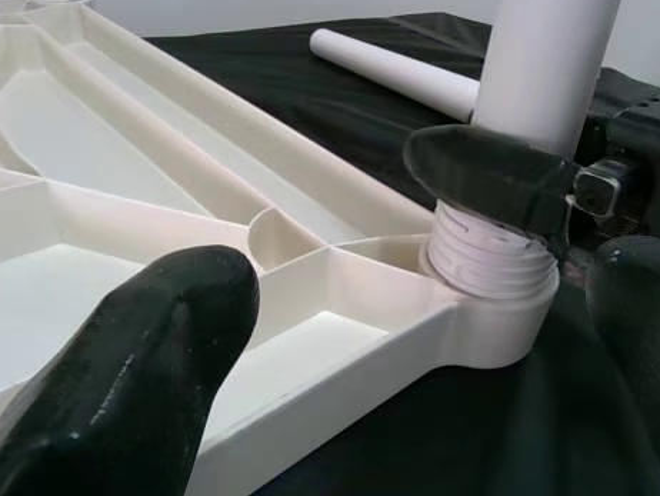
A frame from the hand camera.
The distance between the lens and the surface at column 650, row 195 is 154 millimeters.
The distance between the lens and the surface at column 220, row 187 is 244 millimeters.
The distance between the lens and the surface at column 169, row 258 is 88 millimeters.
